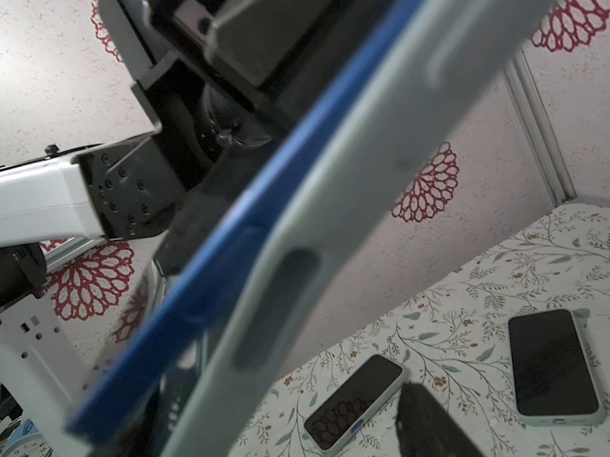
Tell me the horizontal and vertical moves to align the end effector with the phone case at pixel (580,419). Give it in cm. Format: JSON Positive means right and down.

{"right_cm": 27.4, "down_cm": 24.4}

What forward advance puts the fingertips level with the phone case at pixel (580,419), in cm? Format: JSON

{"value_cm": 16.4}

